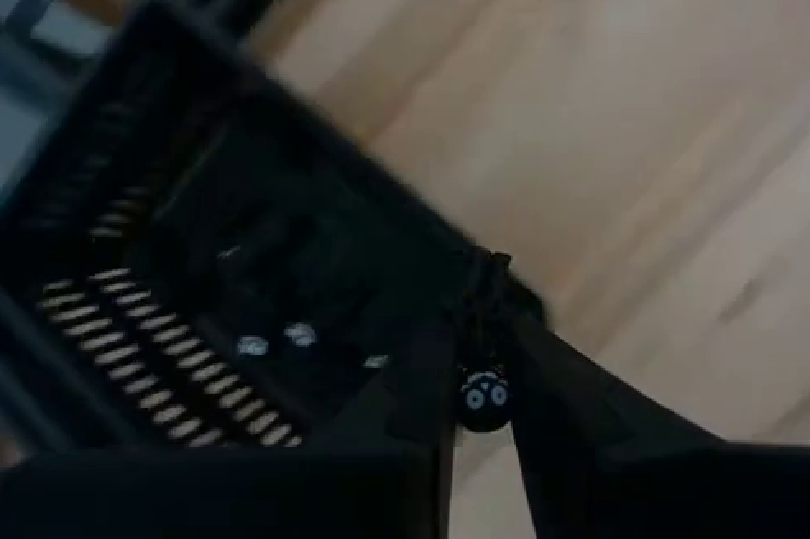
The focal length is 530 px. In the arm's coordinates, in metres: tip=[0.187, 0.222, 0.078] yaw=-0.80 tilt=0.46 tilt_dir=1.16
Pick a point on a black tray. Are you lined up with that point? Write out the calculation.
Black tray: at (193, 276)
Going straight down, the gripper lands at: (512, 318)
Error right in the image ≈ -0.123 m
Error up in the image ≈ 0.016 m
Image right, in the arm's axes = (cos(yaw), sin(yaw)) = (cos(-0.80), sin(-0.80)) = (0.697, -0.717)
Image up, in the arm's axes = (-sin(yaw), cos(yaw)) = (0.717, 0.697)
Move = error right × image right + error up × image up = -0.123 × (0.697, -0.717) + 0.016 × (0.717, 0.697) = (-0.074, 0.099) m
New position = tip + move = (0.187, 0.222) + (-0.074, 0.099) = (0.113, 0.321) m
Distance to move = √((-0.074)² + 0.099²) = 0.124 m
Lined up (within 0.02 m)? 0.124 ≥ 0.02, so no
